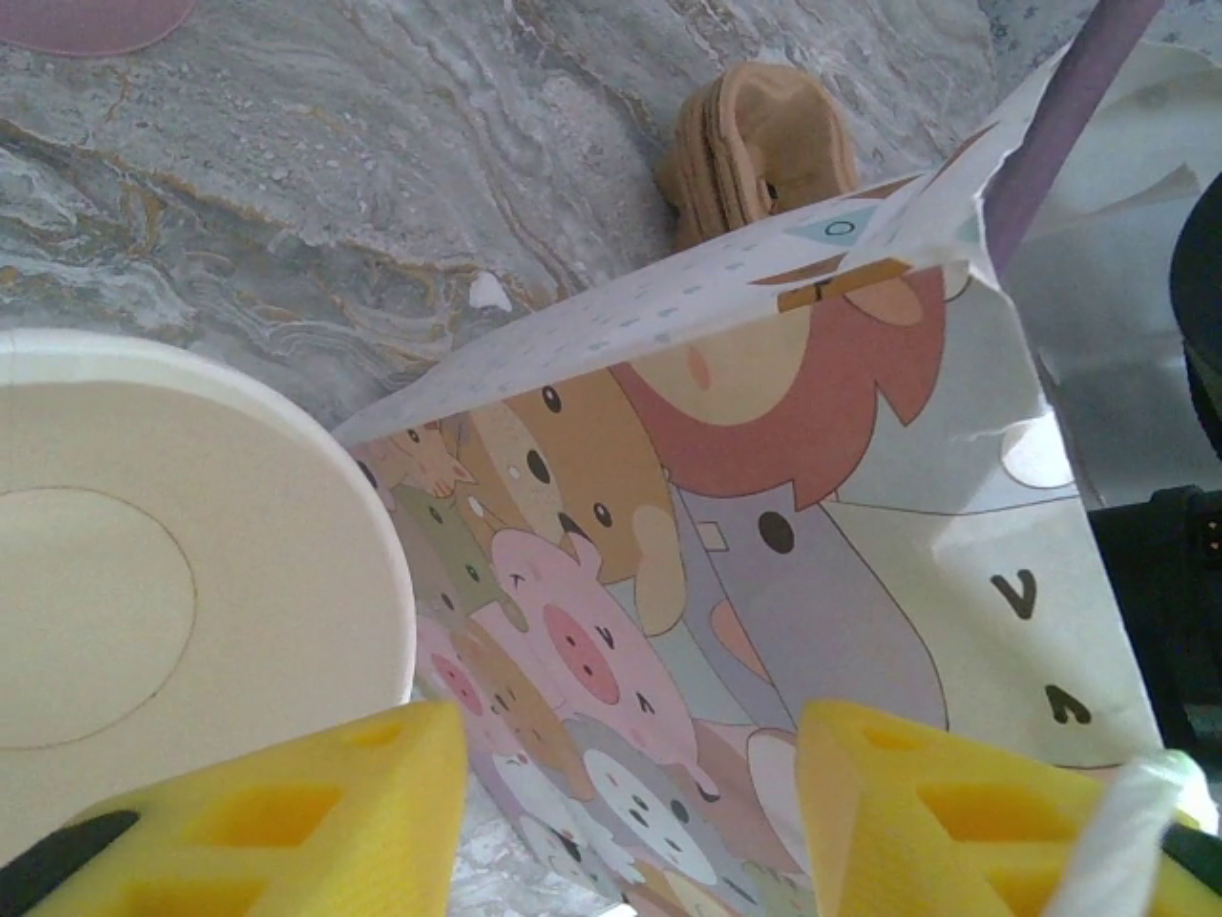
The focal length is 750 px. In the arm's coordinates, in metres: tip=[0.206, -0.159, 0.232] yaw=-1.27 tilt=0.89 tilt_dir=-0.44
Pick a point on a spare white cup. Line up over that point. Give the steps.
Spare white cup: pixel (155, 595)
Where the gripper would land: (232, 640)
Offset right in the picture: about -0.034 m
Offset up in the picture: about 0.017 m
Picture right, in the arm's axes = (cos(yaw), sin(yaw)) = (cos(-1.27), sin(-1.27)) = (0.296, -0.955)
Picture up, in the arm's axes = (-sin(yaw), cos(yaw)) = (0.955, 0.296)
Move = offset right * picture right + offset up * picture up = -0.034 * (0.296, -0.955) + 0.017 * (0.955, 0.296) = (0.006, 0.038) m
New position = tip + move = (0.206, -0.159) + (0.006, 0.038) = (0.212, -0.121) m
Distance to move = sqrt(0.006^2 + 0.038^2) = 0.038 m
Lined up before moving (within 0.02 m)? 0.038 >= 0.02, so no
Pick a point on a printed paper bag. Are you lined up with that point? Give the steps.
Printed paper bag: pixel (764, 497)
Where the gripper would land: (232, 640)
Offset right in the picture: about 0.028 m
Offset up in the picture: about 0.032 m
Picture right, in the arm's axes = (cos(yaw), sin(yaw)) = (cos(-1.27), sin(-1.27)) = (0.296, -0.955)
Picture up, in the arm's axes = (-sin(yaw), cos(yaw)) = (0.955, 0.296)
Move = offset right * picture right + offset up * picture up = 0.028 * (0.296, -0.955) + 0.032 * (0.955, 0.296) = (0.039, -0.017) m
New position = tip + move = (0.206, -0.159) + (0.039, -0.017) = (0.245, -0.176) m
Distance to move = sqrt(0.039^2 + (-0.017)^2) = 0.043 m
Lined up (within 0.02 m)? 0.043 >= 0.02, so no
